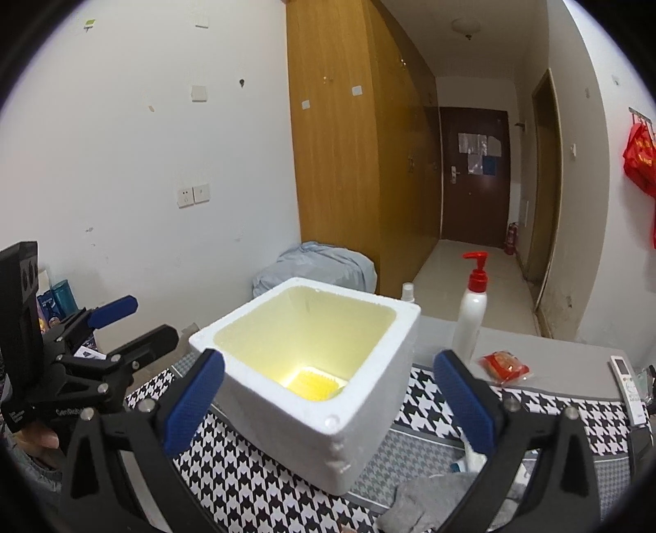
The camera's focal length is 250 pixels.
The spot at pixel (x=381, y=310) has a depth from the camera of 1 foot.
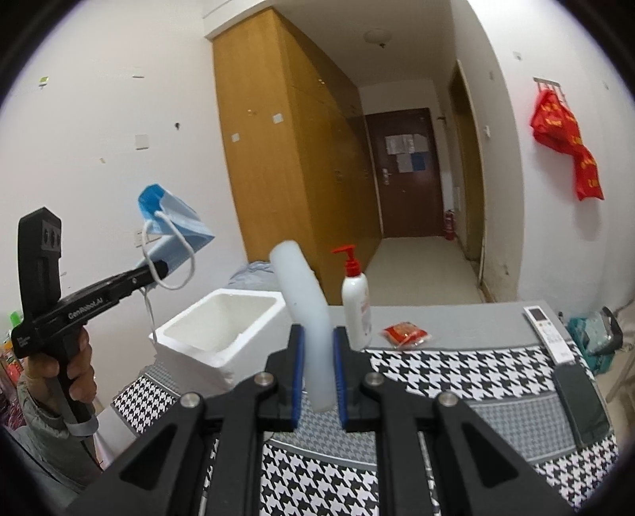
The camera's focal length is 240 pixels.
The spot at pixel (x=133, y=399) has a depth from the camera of 1 foot.
